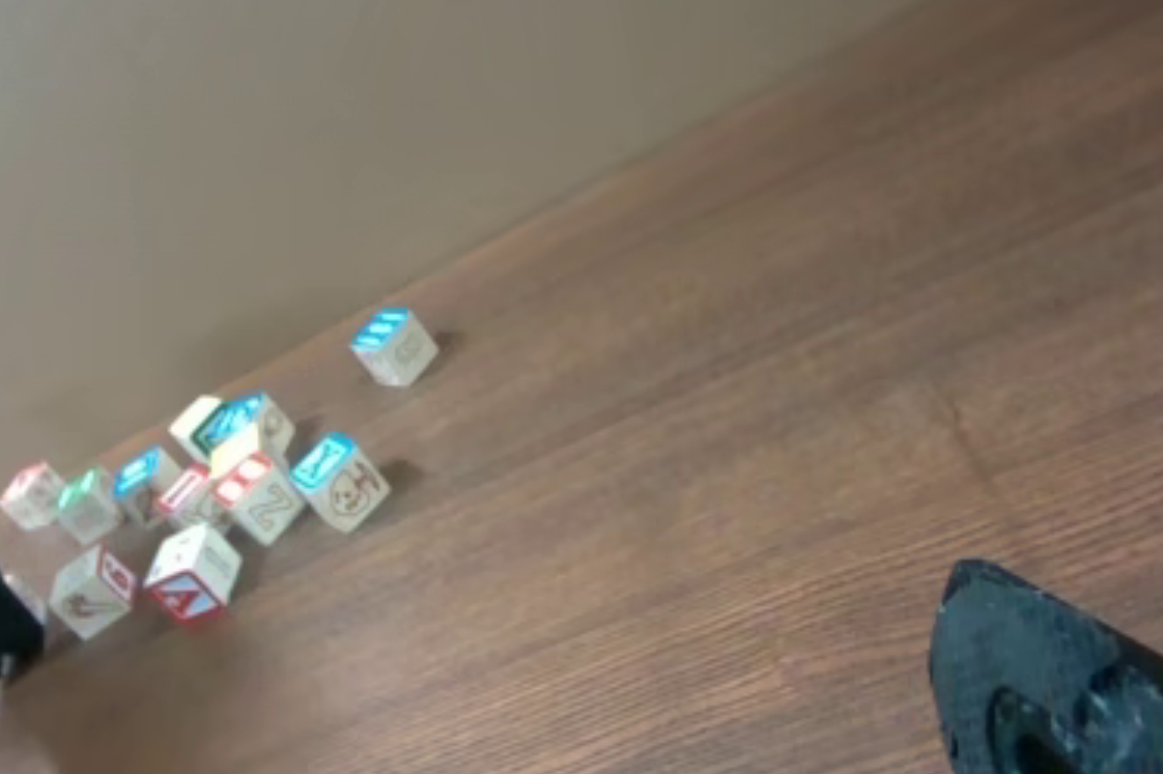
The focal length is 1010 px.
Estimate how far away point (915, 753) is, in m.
0.246
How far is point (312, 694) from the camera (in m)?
0.388
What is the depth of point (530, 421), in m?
0.456
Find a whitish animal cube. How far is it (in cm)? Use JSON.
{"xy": [32, 492], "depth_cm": 66.5}
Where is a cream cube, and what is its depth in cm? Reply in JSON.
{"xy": [94, 585], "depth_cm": 51.2}
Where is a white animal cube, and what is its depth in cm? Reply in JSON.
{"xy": [337, 477], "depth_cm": 46.0}
